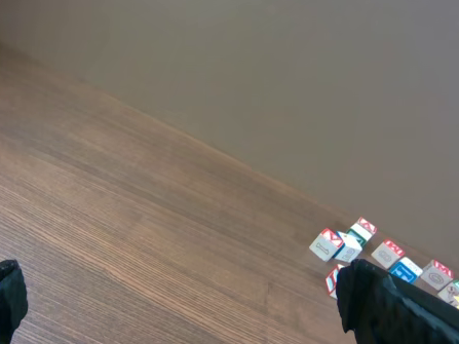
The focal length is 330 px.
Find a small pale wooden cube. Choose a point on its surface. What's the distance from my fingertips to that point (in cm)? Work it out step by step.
Where the fingertips would meet: at (183, 278), depth ~ 9.5 cm
Small pale wooden cube: at (326, 245), depth ~ 46.2 cm
Ahead = object depth - fingertip depth = 46.2 - 9.5 = 36.7 cm
Right of the fingertips ~ 19.4 cm
Down from the fingertips ~ 8.6 cm
Straight-line distance = sqrt(ahead**2 + right**2 + down**2) = sqrt(36.7**2 + 19.4**2 + 8.6**2) = 42.4 cm
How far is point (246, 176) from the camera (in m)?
0.589
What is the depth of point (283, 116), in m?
0.587
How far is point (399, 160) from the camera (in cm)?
56.8
